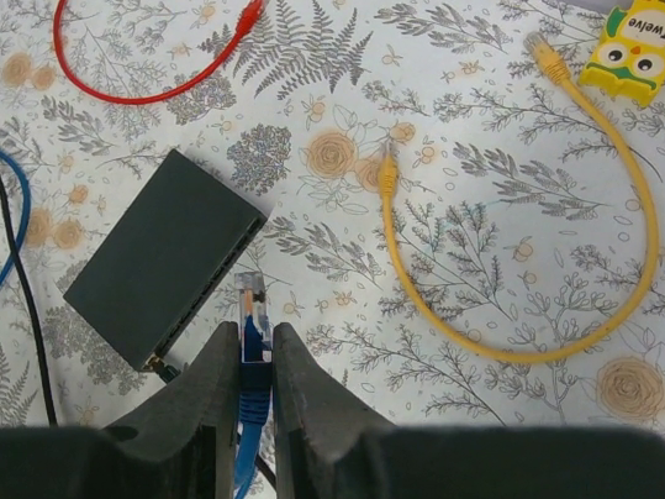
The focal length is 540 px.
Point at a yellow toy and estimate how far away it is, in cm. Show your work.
Pixel: (648, 36)
Edges: (620, 94), (664, 1)
Apparent size = √((664 - 620)² + (94 - 1)²) = 103 px
Real size ≈ 6.6 cm
Distance from the camera = focal length · real size / apparent size = 540 · 6.6 / 103 = 34.6 cm
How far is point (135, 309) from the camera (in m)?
0.43
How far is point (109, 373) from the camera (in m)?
0.45
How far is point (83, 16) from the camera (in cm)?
54.5
